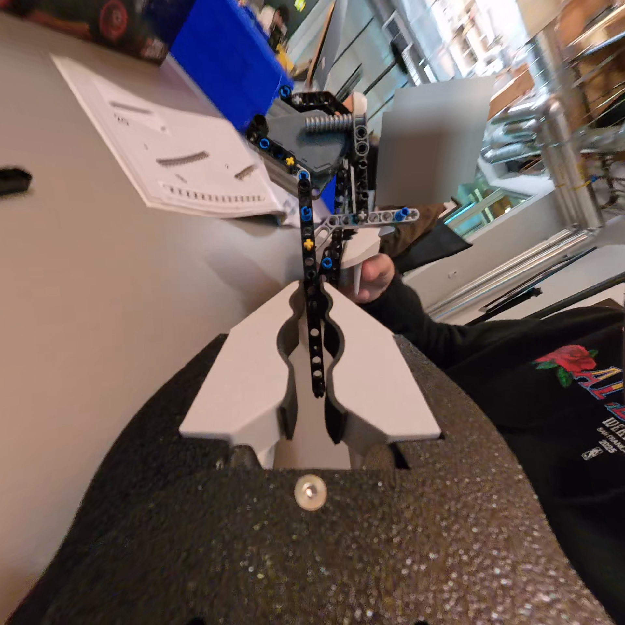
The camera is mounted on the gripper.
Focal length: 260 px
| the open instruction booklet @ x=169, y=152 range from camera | 233 millimeters |
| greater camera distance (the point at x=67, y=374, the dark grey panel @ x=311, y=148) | The dark grey panel @ x=311, y=148 |
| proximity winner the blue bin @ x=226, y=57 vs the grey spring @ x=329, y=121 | The grey spring |
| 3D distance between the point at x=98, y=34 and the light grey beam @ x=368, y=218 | 300 millimeters |
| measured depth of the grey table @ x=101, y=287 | 128 millimeters |
